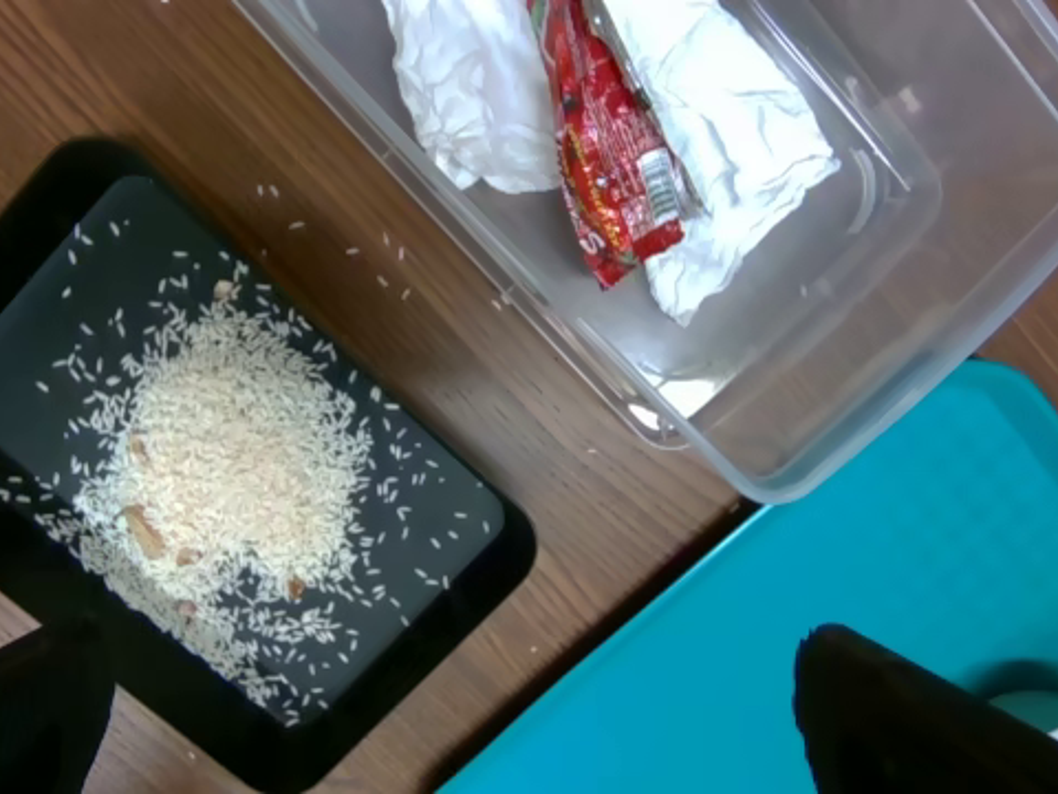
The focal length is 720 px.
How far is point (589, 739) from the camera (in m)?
0.39
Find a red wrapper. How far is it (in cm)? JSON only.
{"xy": [600, 153], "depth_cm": 31.1}
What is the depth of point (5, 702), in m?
0.07
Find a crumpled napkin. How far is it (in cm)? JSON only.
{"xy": [719, 133], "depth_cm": 31.6}
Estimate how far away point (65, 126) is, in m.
0.33
